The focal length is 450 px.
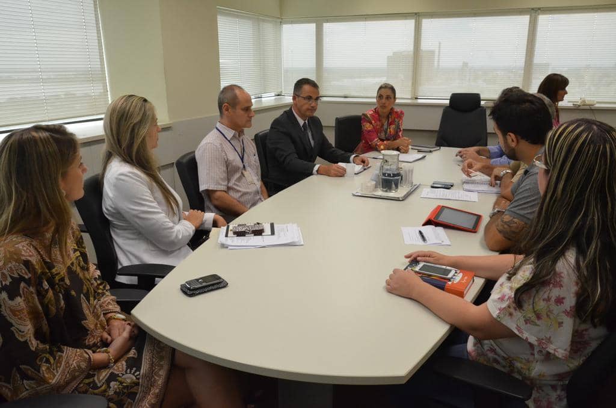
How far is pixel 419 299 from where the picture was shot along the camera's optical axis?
139 centimetres

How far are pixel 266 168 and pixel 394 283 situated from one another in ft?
7.16

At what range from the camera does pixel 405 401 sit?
1355 mm

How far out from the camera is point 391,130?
14.3 feet

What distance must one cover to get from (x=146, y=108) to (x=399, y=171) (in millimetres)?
1460

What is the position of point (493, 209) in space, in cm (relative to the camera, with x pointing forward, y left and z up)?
(236, -96, -3)

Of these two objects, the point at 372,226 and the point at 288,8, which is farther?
the point at 288,8

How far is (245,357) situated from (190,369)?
400 mm

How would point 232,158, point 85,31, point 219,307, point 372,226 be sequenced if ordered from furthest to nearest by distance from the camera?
point 85,31 > point 232,158 > point 372,226 > point 219,307

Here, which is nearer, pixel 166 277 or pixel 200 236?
pixel 166 277

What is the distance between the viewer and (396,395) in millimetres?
1378

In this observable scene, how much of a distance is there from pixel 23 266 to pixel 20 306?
0.33 feet

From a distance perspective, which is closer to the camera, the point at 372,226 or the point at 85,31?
the point at 372,226

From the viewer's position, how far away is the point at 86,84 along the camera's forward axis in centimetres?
355

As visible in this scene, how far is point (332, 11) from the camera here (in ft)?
19.2

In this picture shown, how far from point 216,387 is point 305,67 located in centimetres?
547

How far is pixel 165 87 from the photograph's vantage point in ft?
12.2

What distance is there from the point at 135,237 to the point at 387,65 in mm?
4730

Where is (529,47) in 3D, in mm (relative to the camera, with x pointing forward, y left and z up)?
(5324, -2597, 1836)

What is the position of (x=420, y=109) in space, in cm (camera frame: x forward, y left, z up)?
(570, -141, 119)

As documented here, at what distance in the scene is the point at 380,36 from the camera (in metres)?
5.86

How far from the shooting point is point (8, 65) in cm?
293

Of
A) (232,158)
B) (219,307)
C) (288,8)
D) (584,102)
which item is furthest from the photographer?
(288,8)
